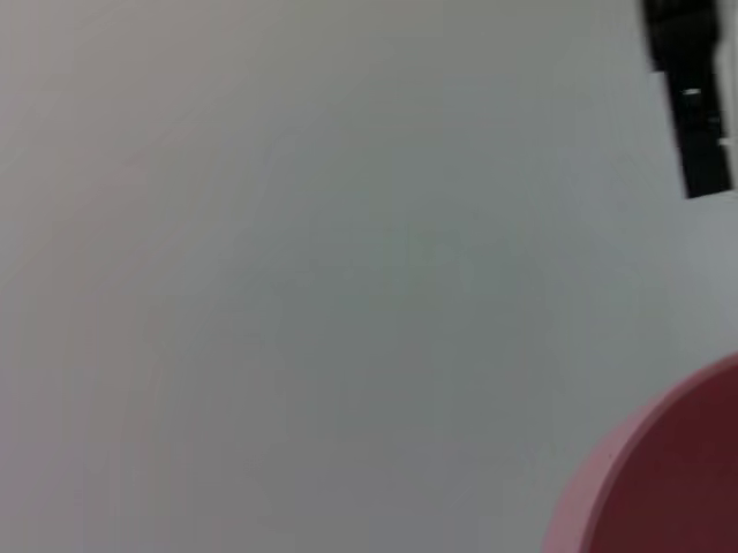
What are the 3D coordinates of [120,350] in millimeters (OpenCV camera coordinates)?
(-123, 36, 361)

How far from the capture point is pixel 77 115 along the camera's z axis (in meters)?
0.363

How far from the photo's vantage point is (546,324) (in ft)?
1.298

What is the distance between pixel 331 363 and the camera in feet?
1.233

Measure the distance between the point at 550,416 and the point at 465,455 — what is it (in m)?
0.053

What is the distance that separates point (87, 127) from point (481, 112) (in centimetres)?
20.9

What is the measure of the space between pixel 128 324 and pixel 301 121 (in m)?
0.139

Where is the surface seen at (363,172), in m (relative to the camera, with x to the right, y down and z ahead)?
(0.001, -0.058, 0.379)

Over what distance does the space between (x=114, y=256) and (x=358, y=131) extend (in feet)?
0.466

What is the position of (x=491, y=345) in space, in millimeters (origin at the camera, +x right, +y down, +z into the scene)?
(74, 37, 397)

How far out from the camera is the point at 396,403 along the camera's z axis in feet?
1.259

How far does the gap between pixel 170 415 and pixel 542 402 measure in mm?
201

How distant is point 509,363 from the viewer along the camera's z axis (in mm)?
392

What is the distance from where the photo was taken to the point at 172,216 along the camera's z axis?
364mm

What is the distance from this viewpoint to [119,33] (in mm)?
364

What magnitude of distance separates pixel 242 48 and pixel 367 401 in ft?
0.651

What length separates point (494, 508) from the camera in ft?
1.257

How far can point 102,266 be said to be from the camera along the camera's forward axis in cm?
35.9
